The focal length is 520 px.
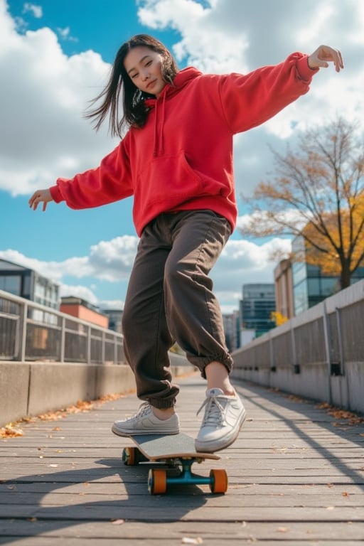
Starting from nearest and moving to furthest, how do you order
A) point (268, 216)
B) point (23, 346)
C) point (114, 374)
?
point (23, 346), point (114, 374), point (268, 216)

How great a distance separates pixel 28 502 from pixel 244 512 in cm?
86

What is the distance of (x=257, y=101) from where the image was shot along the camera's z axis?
8.96ft

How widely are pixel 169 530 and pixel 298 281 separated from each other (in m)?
55.3

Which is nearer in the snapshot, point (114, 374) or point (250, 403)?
point (250, 403)

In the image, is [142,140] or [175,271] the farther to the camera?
[142,140]

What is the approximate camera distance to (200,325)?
2383 millimetres

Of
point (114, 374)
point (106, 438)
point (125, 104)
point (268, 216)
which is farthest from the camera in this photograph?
point (268, 216)

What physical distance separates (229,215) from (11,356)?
3900mm

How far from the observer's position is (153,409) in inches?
116

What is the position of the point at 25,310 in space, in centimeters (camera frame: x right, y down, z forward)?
(-186, 44, 621)

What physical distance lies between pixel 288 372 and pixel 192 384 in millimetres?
9839

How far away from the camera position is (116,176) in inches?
137

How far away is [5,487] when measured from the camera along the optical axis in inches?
93.4

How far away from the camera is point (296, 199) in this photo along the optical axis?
71.7 ft

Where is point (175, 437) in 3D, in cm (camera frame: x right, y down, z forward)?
(-4, 86, 273)

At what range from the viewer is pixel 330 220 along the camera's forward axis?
2173cm

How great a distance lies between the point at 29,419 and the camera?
568cm

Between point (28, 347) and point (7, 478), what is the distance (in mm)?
3969

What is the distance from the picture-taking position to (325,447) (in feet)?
12.0

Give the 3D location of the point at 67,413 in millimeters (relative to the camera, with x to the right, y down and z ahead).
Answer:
(-1513, 1851, 6879)

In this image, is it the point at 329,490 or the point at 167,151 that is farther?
the point at 167,151

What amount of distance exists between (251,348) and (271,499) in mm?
20028
